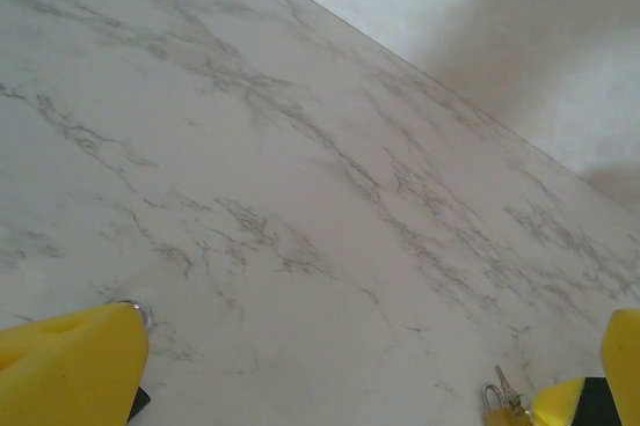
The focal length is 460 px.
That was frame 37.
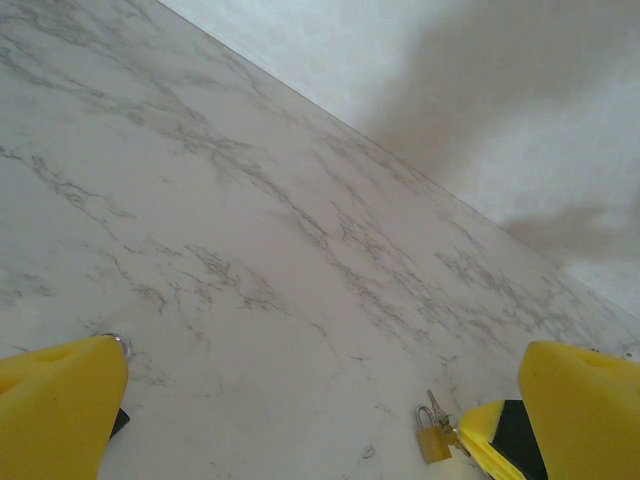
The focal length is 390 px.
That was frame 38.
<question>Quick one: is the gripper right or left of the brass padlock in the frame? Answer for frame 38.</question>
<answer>left</answer>
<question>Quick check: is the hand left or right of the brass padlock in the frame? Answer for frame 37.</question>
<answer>left</answer>
